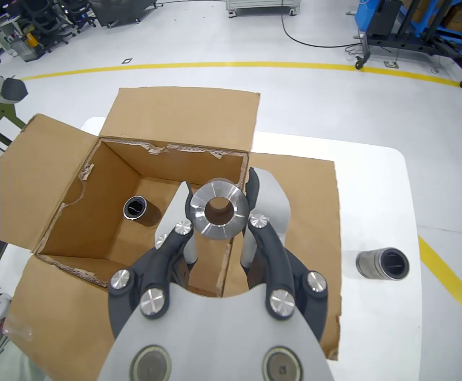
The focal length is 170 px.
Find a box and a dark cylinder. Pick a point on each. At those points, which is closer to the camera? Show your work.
Box: at (66, 182), depth ≈ 29.4 cm
Dark cylinder: at (138, 209), depth ≈ 37.6 cm
Comparison: 29.4 < 37.6
Answer: box
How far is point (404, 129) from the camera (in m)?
1.103
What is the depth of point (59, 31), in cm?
287.1
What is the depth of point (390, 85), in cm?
130.4
